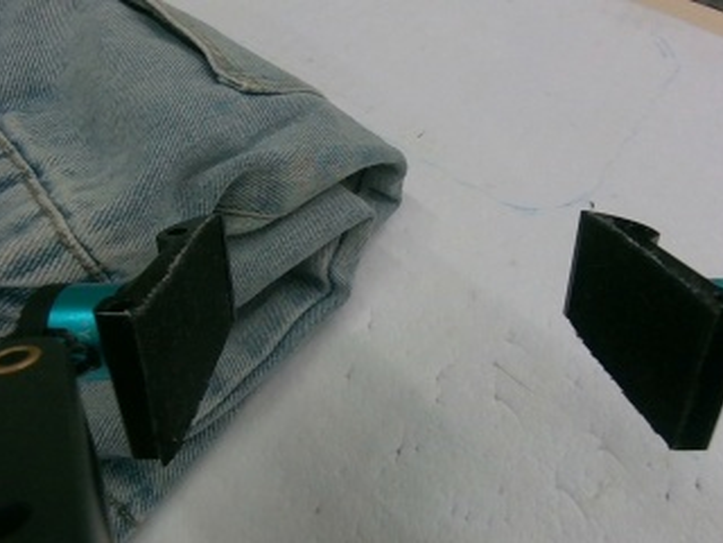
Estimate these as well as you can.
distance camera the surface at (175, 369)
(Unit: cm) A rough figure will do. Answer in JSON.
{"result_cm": 8}
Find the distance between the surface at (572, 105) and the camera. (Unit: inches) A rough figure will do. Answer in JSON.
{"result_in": 9}
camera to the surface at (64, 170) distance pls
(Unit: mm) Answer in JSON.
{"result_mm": 122}
